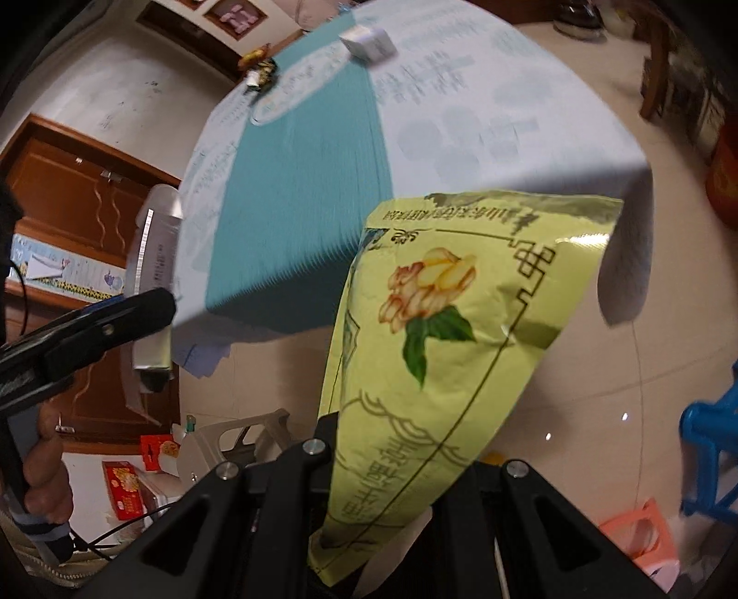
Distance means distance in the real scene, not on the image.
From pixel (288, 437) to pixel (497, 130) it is 106.4 cm.
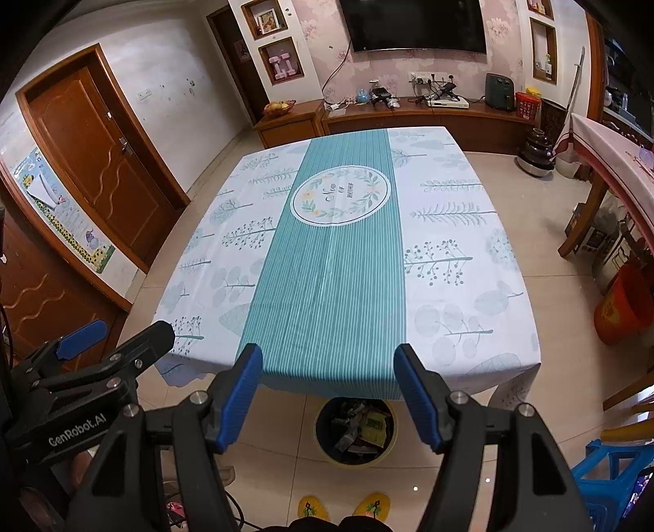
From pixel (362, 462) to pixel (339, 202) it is 64.8 cm.
